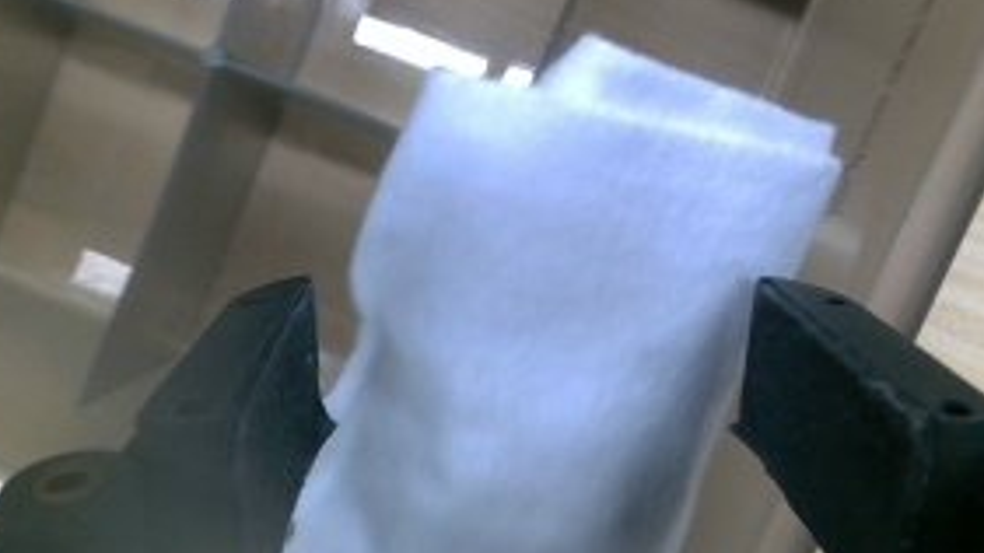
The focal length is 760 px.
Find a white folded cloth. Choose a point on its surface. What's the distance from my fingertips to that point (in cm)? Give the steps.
Where the fingertips would meet: at (524, 327), depth: about 11.2 cm
White folded cloth: at (565, 320), depth: about 10.0 cm
Ahead = object depth - fingertip depth = 10.0 - 11.2 = -1.2 cm
Right of the fingertips: about 0.4 cm
Down from the fingertips: about -0.2 cm
Total distance = sqrt(ahead^2 + right^2 + down^2) = sqrt((-1.2)^2 + 0.4^2 + (-0.2)^2) = 1.3 cm
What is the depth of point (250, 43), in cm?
15.6
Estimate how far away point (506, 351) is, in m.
0.101
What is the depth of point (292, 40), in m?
0.178
